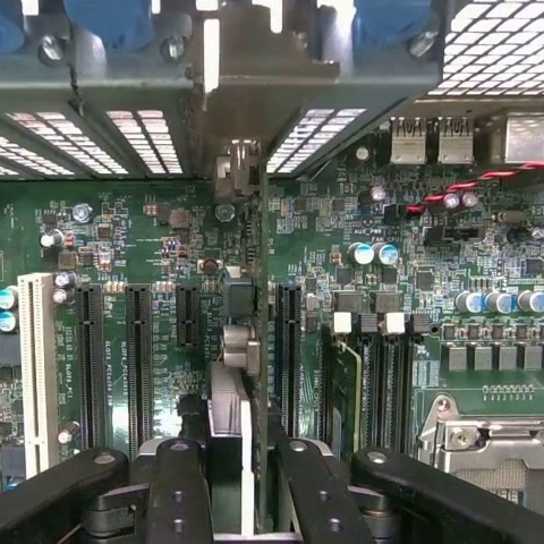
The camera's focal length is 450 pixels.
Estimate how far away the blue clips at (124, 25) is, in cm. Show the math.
Actual size ≈ 1.1 cm
Endpoints: (77, 25), (152, 25)
Size in the image = 152 - 77 = 75 px
Depth = focal length × actual size / size in the image = 450 × 1.1 / 75 = 6.6 cm
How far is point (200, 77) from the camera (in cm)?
7.6
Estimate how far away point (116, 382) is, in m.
0.188
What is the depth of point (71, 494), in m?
0.088
